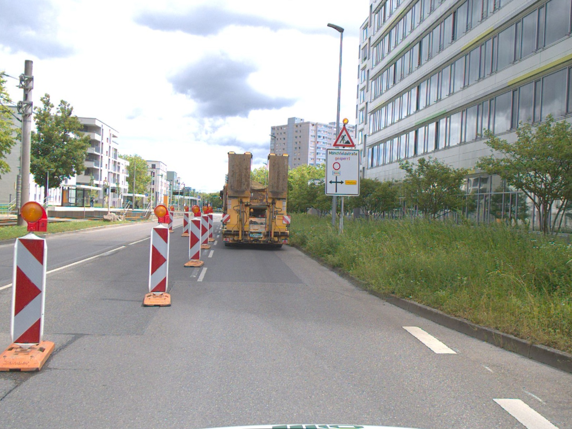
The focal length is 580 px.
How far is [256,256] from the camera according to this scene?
18.8 m

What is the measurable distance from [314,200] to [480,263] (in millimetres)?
38596

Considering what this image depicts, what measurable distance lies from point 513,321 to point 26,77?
28369mm

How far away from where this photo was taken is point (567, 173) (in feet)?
45.1

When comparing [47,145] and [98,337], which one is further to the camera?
[47,145]

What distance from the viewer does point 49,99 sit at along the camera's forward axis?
72.0 metres

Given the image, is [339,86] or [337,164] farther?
[339,86]

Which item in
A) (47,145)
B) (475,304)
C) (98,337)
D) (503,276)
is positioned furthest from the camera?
(47,145)

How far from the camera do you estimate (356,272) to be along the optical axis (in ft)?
42.6

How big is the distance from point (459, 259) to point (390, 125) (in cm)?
4253

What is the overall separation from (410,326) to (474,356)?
5.25ft

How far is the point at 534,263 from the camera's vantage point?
335 inches

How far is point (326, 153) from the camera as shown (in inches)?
800

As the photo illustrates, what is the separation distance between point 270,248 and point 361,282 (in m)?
11.7

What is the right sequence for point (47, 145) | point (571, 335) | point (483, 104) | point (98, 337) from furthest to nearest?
1. point (47, 145)
2. point (483, 104)
3. point (98, 337)
4. point (571, 335)

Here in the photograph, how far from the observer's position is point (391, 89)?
51.9 m

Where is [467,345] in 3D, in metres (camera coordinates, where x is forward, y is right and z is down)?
(6.78, 2.13, 1.47)

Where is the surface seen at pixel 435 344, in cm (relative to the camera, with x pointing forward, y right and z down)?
(677, 175, 145)

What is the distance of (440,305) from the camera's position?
28.3ft

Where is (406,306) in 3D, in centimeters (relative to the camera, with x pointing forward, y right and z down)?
(942, 197, 144)

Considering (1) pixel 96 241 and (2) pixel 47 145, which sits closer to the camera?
(1) pixel 96 241

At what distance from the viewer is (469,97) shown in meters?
34.7

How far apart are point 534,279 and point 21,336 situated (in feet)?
22.4
